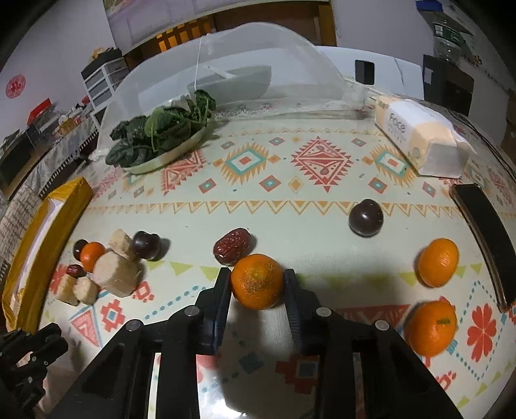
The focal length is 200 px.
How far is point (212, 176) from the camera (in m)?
0.229
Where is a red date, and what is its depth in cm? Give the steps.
Pixel: (233, 246)
Edge pixels: (216, 259), (250, 234)
Size in pixels = sqrt((250 - 216)^2 + (259 - 234)^2) = 42 px
True size ≈ 3.1 cm
Depth = focal length * true size / size in pixels = 200 * 3.1 / 42 = 14.8 cm
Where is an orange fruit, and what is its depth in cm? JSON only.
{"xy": [257, 275], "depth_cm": 11.0}
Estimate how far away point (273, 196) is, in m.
0.189
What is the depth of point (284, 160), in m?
0.223
